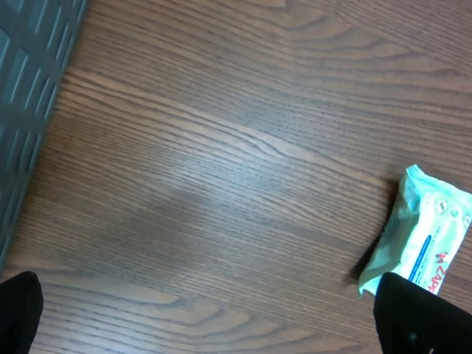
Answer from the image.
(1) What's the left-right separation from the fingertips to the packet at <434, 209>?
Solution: 20.0 centimetres to the right
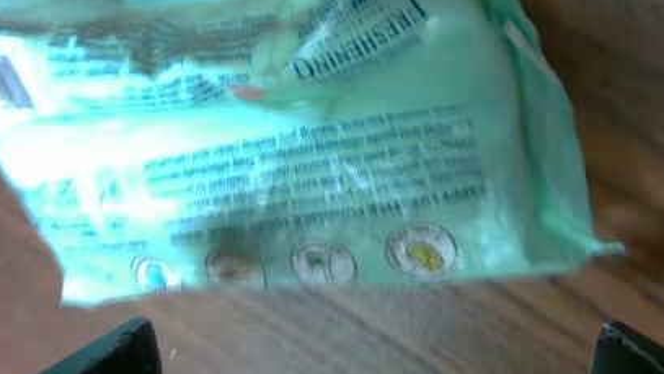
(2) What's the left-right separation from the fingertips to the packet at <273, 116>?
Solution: 1.6 centimetres to the left
